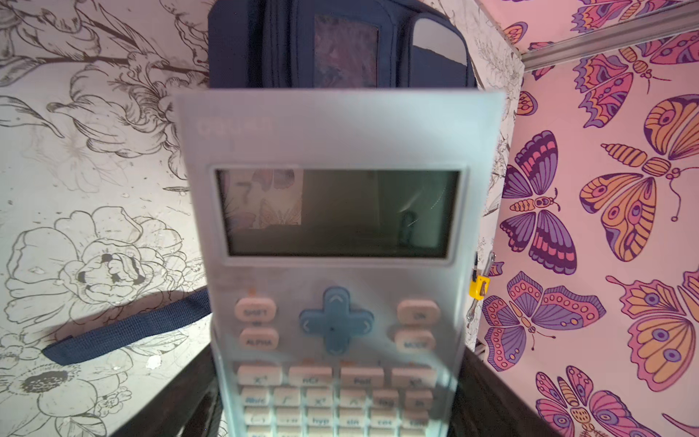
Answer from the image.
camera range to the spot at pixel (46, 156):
16.9 centimeters
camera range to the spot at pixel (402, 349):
7.0 centimeters
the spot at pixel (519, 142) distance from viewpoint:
66.1 centimeters
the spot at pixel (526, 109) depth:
65.2 centimeters
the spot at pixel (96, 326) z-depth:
19.7 centimeters
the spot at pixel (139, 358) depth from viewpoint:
21.7 centimeters
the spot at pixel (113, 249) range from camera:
19.6 centimeters
